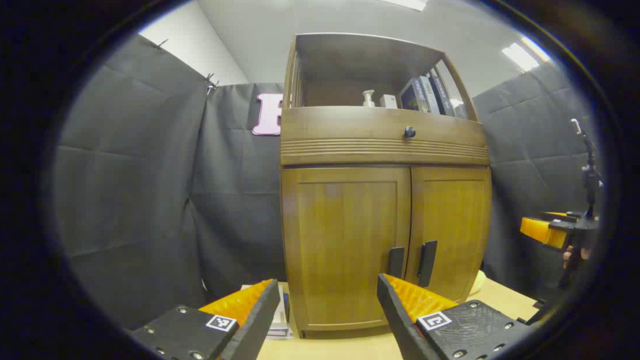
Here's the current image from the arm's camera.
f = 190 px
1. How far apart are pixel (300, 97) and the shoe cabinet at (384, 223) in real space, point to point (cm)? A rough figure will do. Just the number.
61
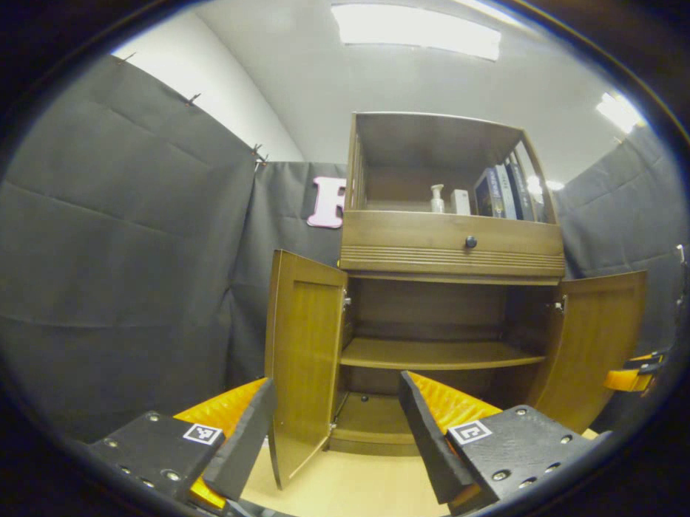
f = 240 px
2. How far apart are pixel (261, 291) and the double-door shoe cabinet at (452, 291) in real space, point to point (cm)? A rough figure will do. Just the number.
79
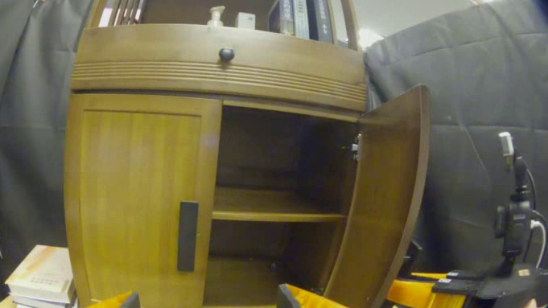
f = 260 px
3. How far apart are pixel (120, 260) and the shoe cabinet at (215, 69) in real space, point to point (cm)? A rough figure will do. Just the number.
44
